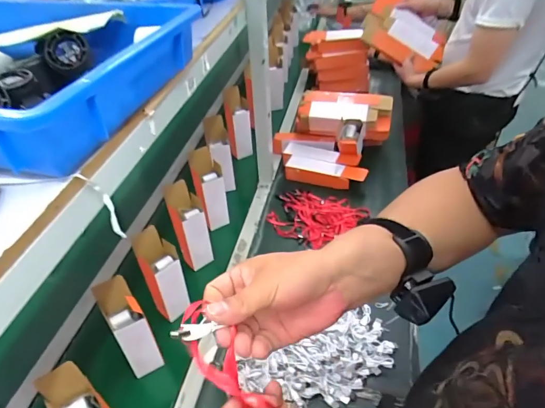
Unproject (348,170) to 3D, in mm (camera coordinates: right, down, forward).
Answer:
(218, -97, 1157)

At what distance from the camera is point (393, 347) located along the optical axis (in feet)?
2.558

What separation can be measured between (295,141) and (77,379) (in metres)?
0.953

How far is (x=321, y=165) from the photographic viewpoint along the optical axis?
1.193 metres

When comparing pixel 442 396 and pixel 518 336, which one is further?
pixel 442 396

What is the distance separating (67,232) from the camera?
373 mm

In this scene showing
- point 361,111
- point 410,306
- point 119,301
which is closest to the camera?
point 410,306

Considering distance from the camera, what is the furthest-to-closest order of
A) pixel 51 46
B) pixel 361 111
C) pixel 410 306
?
pixel 361 111 → pixel 51 46 → pixel 410 306

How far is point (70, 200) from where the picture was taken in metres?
0.373

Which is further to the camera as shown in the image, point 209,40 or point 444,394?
point 209,40

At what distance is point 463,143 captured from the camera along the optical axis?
1.609 m

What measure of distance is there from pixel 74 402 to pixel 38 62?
0.514 metres

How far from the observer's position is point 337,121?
1.200m

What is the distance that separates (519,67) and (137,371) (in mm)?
1252

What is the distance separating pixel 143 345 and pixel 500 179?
629mm

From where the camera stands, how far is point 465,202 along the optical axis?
16.13 inches

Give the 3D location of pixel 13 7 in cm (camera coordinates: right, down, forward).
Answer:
(-47.9, -36.4, 64.9)

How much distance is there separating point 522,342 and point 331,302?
5.74 inches

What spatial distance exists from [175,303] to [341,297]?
22.71 inches

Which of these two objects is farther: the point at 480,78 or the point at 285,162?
the point at 285,162

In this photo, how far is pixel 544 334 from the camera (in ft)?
0.949

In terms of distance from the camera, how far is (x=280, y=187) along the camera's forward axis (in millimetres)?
1205

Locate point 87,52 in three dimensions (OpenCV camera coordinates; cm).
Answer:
(-25.1, -20.3, 48.4)
